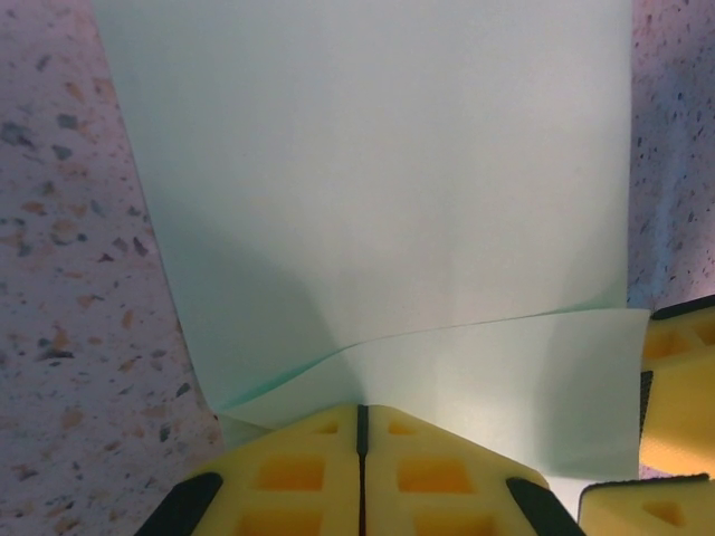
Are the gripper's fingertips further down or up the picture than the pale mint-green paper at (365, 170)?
down

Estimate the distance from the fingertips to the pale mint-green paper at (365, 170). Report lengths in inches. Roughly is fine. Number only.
2

